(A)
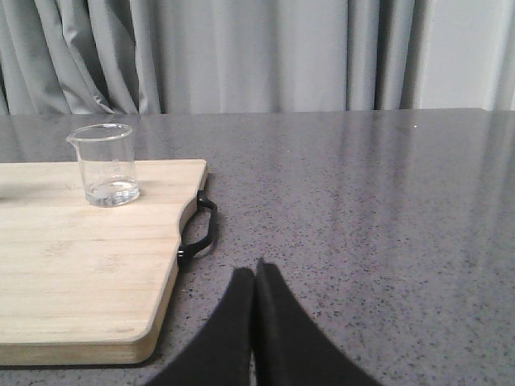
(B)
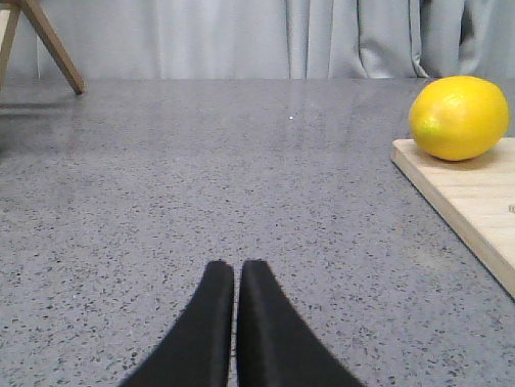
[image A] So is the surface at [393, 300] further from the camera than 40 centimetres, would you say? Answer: no
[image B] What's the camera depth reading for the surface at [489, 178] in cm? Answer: ~37.5 centimetres
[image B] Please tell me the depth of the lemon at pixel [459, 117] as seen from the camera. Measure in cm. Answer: ~36.7 centimetres
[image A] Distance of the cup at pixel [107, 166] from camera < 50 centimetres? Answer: yes
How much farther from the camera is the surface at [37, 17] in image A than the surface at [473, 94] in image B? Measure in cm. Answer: 33.9 centimetres
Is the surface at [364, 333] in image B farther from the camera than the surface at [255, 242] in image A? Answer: no
